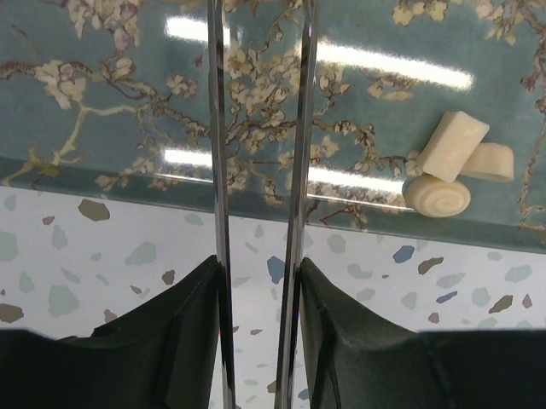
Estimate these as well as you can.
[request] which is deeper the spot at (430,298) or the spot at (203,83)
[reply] The spot at (430,298)
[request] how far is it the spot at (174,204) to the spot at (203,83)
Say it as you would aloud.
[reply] Seven centimetres
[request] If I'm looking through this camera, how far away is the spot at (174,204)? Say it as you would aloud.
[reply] Nineteen centimetres
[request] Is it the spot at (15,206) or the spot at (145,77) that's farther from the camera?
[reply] The spot at (15,206)
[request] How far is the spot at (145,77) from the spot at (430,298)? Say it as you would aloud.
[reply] Twenty-four centimetres
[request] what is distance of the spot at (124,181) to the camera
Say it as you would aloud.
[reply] Nineteen centimetres
